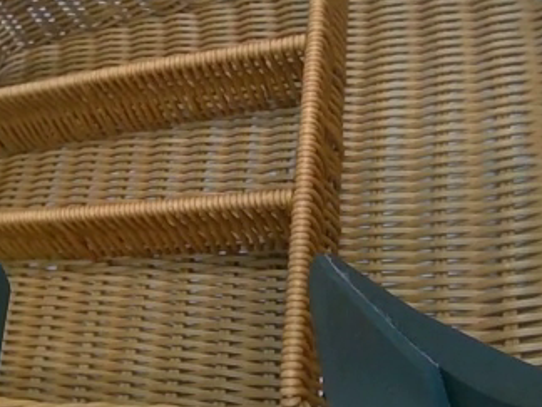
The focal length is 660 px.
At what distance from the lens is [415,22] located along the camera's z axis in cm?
36.0

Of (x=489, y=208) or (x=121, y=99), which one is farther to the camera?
(x=121, y=99)

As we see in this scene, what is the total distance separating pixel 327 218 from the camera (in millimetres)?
297

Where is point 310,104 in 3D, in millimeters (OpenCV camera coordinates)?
(16, -43, 290)

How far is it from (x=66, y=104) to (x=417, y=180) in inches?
7.89

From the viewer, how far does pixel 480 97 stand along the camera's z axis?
12.90 inches

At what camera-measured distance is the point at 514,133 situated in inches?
12.37

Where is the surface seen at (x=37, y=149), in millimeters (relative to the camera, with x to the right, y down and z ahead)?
(-152, -35, 413)

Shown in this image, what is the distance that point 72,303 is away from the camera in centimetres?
34.9

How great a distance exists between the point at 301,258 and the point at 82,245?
0.448 feet

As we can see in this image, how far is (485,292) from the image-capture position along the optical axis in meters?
0.286

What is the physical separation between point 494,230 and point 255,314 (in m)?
0.112

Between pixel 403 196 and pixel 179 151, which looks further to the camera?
pixel 179 151

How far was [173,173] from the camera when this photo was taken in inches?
14.53

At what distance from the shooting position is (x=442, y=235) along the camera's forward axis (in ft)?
0.996

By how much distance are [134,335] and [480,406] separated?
0.911 ft

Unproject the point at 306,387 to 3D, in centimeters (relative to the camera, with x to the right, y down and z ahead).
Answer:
(1.3, 6.8, 24.9)

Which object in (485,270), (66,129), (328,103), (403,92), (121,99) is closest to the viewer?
(485,270)

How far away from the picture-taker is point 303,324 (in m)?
0.249

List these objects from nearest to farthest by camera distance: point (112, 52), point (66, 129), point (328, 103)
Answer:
point (328, 103)
point (66, 129)
point (112, 52)

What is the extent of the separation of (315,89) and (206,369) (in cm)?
13.8

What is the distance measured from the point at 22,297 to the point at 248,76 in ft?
0.582

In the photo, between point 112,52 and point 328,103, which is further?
point 112,52
